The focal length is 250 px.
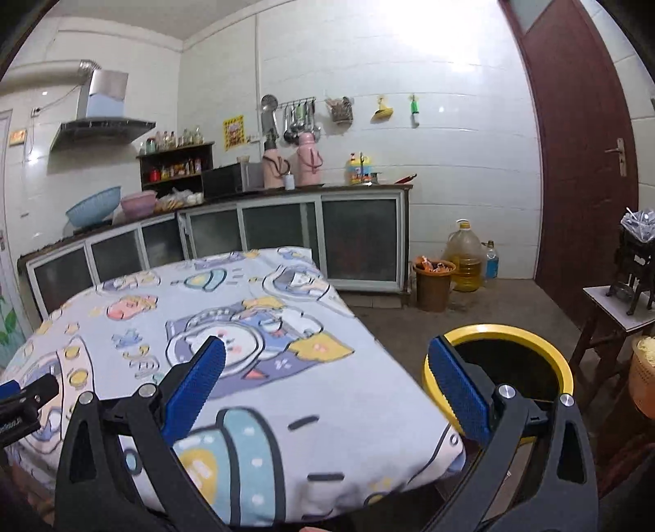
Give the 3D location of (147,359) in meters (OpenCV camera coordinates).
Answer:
(-0.284, 0.149, 0.302)

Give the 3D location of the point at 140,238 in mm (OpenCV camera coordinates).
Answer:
(-1384, -203, 1477)

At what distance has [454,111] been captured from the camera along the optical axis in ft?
4.789

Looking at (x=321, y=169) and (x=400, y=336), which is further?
(x=321, y=169)

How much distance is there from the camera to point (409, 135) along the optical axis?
5.373 ft

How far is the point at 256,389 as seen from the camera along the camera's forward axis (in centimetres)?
26.0

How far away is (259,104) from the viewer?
6.136ft

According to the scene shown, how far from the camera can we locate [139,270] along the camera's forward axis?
1.502 metres

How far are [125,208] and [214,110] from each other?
1.316 m

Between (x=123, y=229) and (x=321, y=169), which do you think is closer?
(x=123, y=229)

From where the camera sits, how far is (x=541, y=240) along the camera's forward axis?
148.5 centimetres

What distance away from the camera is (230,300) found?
51.3cm

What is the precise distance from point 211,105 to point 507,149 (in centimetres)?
274.6

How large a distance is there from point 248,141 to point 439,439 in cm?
240.2

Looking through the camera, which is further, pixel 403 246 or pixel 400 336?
pixel 403 246

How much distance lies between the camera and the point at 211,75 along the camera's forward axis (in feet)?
6.184

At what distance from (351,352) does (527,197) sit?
6.667 ft

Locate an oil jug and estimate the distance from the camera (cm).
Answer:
(465, 256), 158.6 cm
